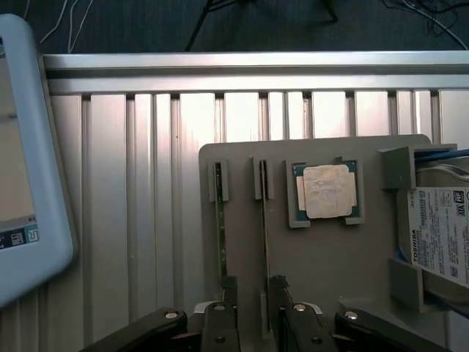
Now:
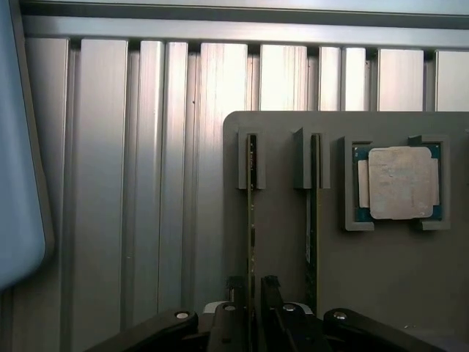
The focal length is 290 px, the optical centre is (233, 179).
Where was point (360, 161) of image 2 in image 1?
[297, 177]
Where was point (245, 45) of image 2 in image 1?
[213, 94]
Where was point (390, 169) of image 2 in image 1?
[319, 181]
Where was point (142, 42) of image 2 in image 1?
[136, 95]
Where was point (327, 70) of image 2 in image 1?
[274, 109]
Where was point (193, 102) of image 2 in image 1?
[176, 137]
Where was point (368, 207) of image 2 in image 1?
[305, 210]
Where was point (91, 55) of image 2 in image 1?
[99, 106]
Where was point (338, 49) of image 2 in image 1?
[282, 93]
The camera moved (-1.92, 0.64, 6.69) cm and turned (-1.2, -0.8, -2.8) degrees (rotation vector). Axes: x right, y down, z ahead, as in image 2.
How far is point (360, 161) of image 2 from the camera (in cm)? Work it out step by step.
Same point in image 1: (297, 177)
Lens distortion: small
Corrected for the turn = (297, 177) rotated by (1.2, 0.8, 2.8) degrees = (301, 174)
Shift in x = 301 - 360 = -59 px
Pixels from centre = 301 - 233 = 68 px
Depth = (focal length × move right - pixels from centre × move ahead) / shift = (290 × (-1.92) - 68 × 6.69) / (-59) = (-556.8 - 454.92) / (-59) = -1011.72 / (-59) = 17.1 cm
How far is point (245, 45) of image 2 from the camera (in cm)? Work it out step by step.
Same point in image 1: (213, 94)
Lens distortion: small
Corrected for the turn = (213, 94) rotated by (1.2, 0.8, 2.8) degrees = (221, 87)
Shift in y = 87 - 45 = 42 px
Pixels from centre = 87 - 179 = -92 px
Depth = (focal length × move down - pixels from centre × move ahead) / shift = (290 × 0.64 - (-92) × 6.69) / 42 = (185.6 - (-615.48)) / 42 = 801.08 / 42 = 19.1 cm
